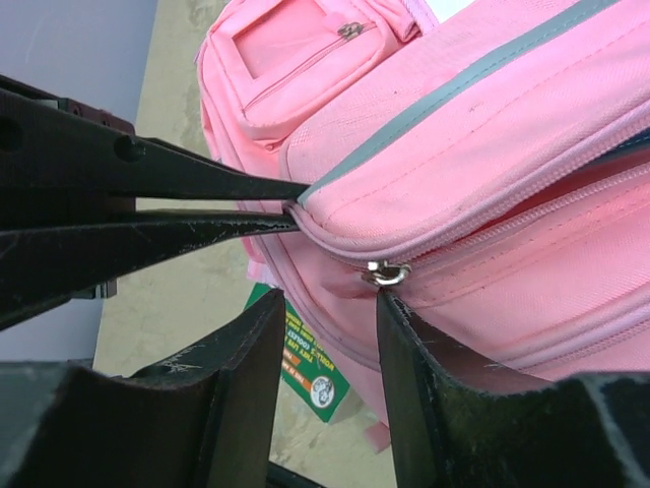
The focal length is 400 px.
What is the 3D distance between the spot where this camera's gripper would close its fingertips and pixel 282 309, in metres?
0.019

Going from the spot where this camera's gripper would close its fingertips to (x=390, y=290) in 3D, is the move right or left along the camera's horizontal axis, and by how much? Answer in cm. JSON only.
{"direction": "right", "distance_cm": 2.4}

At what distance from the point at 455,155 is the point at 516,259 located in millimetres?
45

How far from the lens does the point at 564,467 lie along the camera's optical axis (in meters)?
0.035

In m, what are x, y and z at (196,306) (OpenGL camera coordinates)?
(-0.148, -0.061, -0.432)

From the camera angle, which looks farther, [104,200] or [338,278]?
[338,278]

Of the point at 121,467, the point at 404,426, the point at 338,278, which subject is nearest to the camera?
the point at 121,467

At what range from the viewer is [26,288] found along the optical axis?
0.317ft

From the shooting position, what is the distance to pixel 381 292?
0.141 meters

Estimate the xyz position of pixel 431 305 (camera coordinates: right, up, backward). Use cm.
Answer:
(3.8, -2.1, -15.4)

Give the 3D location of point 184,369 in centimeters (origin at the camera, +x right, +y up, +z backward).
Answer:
(-2.8, -2.2, -7.5)

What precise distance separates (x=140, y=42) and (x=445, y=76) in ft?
1.822

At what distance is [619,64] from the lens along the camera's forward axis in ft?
0.432

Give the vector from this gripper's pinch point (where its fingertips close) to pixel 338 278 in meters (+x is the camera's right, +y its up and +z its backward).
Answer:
(0.004, 0.005, -0.030)

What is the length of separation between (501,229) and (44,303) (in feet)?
0.472

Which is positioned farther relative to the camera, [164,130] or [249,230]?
[164,130]

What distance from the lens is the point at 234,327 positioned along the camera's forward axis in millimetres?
103

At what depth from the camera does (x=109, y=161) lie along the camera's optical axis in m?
0.115

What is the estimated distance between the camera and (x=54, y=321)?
523mm

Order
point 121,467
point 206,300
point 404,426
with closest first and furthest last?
1. point 121,467
2. point 404,426
3. point 206,300

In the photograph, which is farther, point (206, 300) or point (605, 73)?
point (206, 300)

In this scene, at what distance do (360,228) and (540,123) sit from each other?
73 millimetres

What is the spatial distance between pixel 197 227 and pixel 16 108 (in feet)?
0.206

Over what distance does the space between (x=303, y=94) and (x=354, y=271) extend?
0.114 m

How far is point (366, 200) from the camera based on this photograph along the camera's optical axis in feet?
0.521

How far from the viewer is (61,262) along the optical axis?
105 mm

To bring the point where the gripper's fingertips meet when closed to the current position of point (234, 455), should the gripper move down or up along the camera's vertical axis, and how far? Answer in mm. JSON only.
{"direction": "down", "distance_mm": 20}
